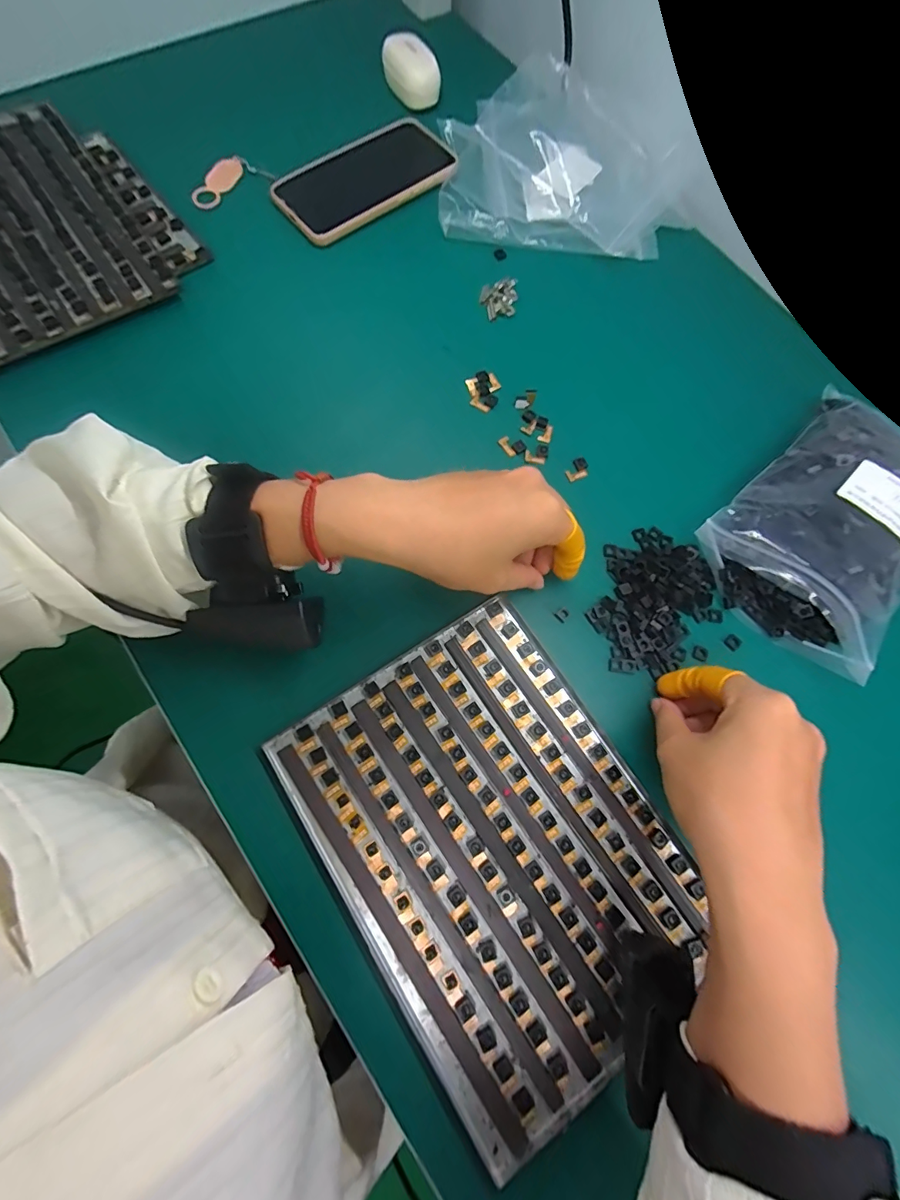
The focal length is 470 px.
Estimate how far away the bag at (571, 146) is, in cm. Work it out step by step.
Edge pixels: (439, 191), (674, 191)
Physical size parallel to the image plane ~ 21.0 cm
Apparent size = 674 - 439 = 235 px
Depth = focal length * physical size / apparent size = 470 * 21.0 / 235 = 42.0 cm
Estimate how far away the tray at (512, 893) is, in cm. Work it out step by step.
Edge pixels: (370, 675), (618, 1070)
Physical size parallel to the image plane ~ 27.7 cm
Apparent size = sqrt((618 - 370)**2 + (1070 - 675)**2) = 466 px
Depth = focal length * physical size / apparent size = 470 * 27.7 / 466 = 27.9 cm
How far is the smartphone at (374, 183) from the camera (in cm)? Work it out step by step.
Edge pixels: (288, 219), (440, 139)
Physical size parallel to the image plane ~ 15.2 cm
Apparent size = sqrt((440 - 288)**2 + (219 - 139)**2) = 172 px
Depth = focal length * physical size / apparent size = 470 * 15.2 / 172 = 41.5 cm
